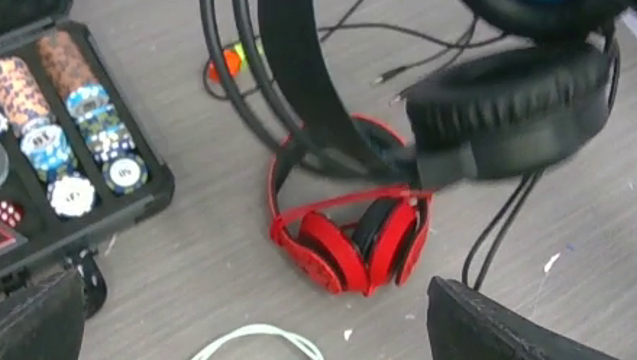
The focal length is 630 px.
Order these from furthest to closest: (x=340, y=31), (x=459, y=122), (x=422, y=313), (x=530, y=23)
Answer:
(x=340, y=31), (x=422, y=313), (x=530, y=23), (x=459, y=122)

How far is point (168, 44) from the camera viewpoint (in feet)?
2.237

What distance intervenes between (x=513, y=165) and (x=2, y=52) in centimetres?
49.0

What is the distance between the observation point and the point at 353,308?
0.609 meters

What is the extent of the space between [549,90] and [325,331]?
0.356m

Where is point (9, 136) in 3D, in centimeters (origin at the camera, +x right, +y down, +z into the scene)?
(-28.2, -4.0, 54.9)

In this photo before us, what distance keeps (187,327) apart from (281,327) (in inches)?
3.48

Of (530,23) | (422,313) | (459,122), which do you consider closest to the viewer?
(459,122)

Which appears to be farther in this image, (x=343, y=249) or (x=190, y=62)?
(x=190, y=62)

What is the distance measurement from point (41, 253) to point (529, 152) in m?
0.403

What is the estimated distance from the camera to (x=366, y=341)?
598mm

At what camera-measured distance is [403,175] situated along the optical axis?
318mm

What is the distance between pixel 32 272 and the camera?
0.529 meters

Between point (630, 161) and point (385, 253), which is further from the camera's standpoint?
point (630, 161)

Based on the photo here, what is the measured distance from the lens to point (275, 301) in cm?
59.5

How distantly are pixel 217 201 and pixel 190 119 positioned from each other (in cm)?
9.6

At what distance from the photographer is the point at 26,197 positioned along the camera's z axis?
0.539m

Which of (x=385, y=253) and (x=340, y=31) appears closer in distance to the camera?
(x=385, y=253)

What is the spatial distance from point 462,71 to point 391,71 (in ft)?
1.239

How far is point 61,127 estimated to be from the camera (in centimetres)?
56.4

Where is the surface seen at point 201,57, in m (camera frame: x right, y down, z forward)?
(-0.129, -0.134, 0.684)

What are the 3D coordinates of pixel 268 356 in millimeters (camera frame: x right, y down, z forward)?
(-47, 164, 573)

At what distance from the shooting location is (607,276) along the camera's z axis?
0.677 metres
